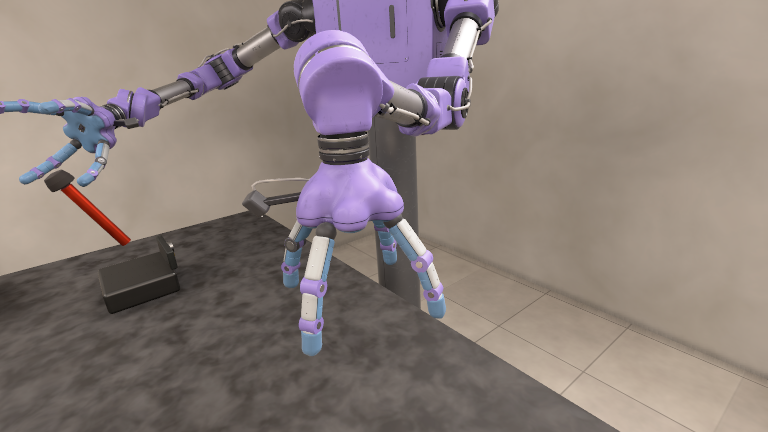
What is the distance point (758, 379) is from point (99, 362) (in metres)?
2.079

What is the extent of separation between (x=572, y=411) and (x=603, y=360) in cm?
128.6

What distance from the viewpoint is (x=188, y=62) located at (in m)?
1.920

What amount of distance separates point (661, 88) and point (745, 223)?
22.29 inches

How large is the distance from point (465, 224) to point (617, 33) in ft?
4.165

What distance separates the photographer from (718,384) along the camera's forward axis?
145.2 cm

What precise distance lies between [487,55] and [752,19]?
3.365 ft

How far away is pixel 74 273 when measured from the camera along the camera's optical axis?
1.010 m

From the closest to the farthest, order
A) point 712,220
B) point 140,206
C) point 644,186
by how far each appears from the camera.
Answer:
point 712,220 → point 644,186 → point 140,206

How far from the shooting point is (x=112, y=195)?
1859 millimetres

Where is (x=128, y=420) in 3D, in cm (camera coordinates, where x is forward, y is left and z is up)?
(56.1, 36.6, -29.3)

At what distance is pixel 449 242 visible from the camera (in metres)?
2.624

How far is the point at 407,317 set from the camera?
0.751m

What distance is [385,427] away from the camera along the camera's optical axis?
52.5 centimetres

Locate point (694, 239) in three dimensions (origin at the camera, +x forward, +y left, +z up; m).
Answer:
(1.522, -1.207, -0.091)

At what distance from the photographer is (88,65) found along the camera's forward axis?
168.9 centimetres

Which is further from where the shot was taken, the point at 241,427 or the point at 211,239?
the point at 211,239

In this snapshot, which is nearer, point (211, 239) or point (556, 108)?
point (211, 239)

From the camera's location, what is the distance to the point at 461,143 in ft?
7.590

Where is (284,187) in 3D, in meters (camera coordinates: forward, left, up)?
(2.402, 0.610, 0.175)

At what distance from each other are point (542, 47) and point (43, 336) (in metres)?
1.995

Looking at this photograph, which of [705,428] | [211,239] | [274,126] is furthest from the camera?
[274,126]
